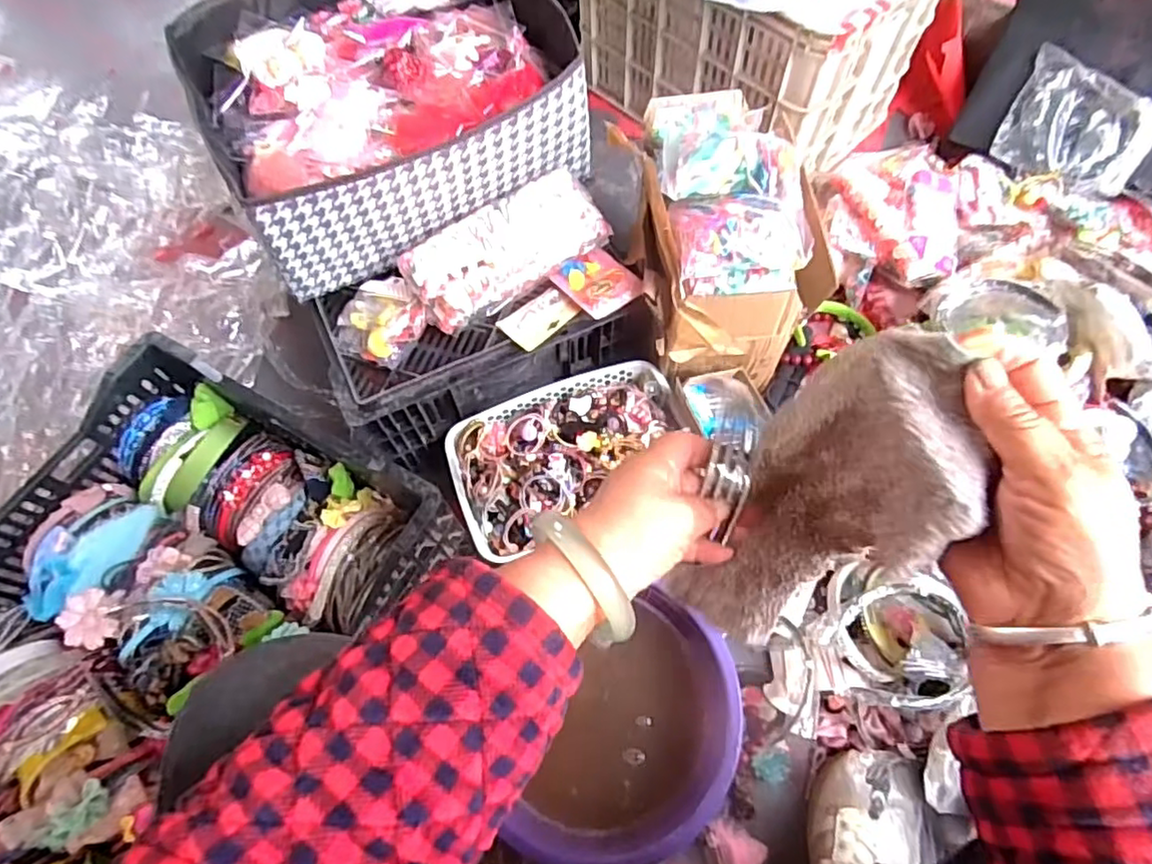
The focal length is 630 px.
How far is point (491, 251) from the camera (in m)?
0.70
